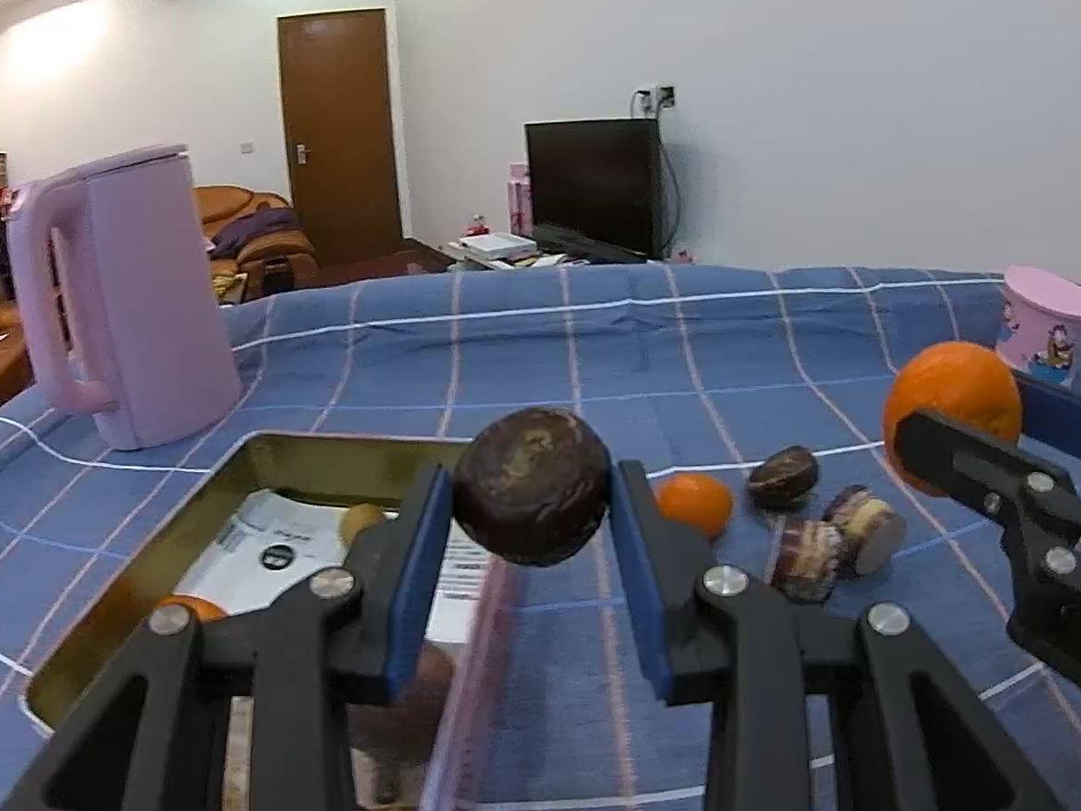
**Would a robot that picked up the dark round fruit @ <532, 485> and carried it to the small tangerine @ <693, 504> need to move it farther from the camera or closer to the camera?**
farther

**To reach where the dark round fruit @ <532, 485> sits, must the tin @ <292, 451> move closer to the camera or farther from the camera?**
closer

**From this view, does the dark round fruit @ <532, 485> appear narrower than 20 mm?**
no

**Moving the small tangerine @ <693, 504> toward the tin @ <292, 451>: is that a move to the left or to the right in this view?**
left

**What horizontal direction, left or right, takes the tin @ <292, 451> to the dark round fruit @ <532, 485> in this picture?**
right

